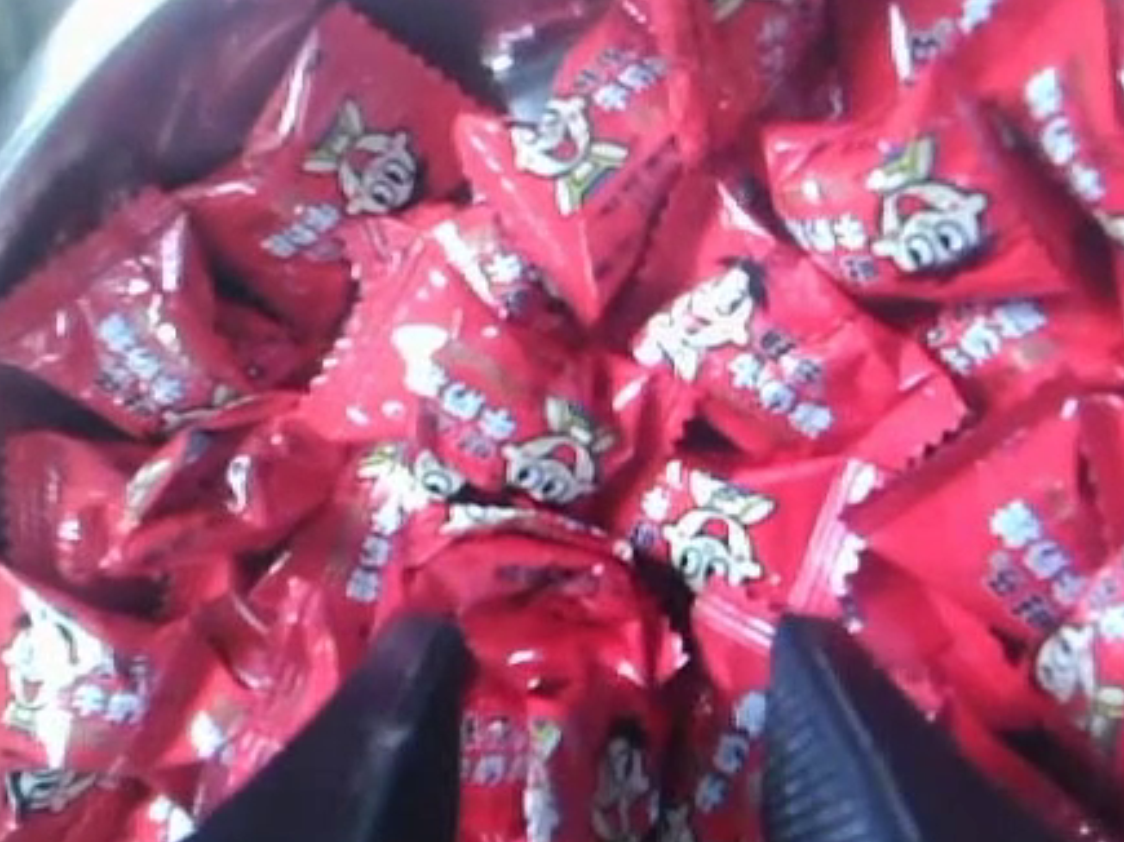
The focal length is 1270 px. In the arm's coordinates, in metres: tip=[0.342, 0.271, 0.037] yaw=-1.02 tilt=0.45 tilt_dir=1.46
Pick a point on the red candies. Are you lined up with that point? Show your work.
Red candies: at (577, 432)
Going straight down, the gripper lands at: (691, 631)
Gap right in the picture ≈ -0.014 m
Gap up in the picture ≈ 0.021 m
Picture right, in the arm's axes = (cos(yaw), sin(yaw)) = (cos(-1.02), sin(-1.02)) = (0.523, -0.852)
Picture up, in the arm's axes = (-sin(yaw), cos(yaw)) = (0.852, 0.523)
Move = gap right × picture right + gap up × picture up = -0.014 × (0.523, -0.852) + 0.021 × (0.852, 0.523) = (0.011, 0.023) m
Target = tip + move = (0.342, 0.271) + (0.011, 0.023) = (0.353, 0.294) m
Distance to move = √(0.011² + 0.023²) = 0.025 m
Lined up (within 0.02 m)? 0.025 ≥ 0.02, so no
